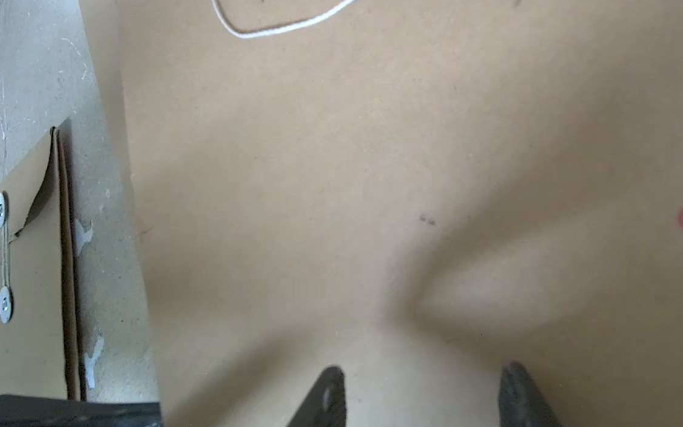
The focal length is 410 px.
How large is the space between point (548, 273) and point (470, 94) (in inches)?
1.71

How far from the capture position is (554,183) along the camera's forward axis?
0.271 ft

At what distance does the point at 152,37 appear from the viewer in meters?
0.197

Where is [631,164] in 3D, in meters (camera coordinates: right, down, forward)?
(0.058, -0.009, 0.072)

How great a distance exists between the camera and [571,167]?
0.080 meters

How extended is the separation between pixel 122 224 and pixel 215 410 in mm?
101

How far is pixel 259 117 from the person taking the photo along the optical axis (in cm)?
15.0

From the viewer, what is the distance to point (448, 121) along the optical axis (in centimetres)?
10.0

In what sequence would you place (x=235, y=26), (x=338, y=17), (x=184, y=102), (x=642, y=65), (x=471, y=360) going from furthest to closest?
(x=184, y=102) → (x=235, y=26) → (x=338, y=17) → (x=471, y=360) → (x=642, y=65)

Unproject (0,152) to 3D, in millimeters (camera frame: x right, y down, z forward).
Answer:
(-243, -46, 348)

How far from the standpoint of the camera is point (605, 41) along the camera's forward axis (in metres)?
0.074

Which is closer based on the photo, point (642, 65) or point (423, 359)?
point (642, 65)

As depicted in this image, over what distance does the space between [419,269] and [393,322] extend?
16mm

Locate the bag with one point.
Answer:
[470,109]

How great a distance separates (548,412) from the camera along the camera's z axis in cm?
7.7

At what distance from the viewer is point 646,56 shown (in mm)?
70

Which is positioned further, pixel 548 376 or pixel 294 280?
pixel 294 280

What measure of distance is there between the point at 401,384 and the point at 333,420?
0.095ft
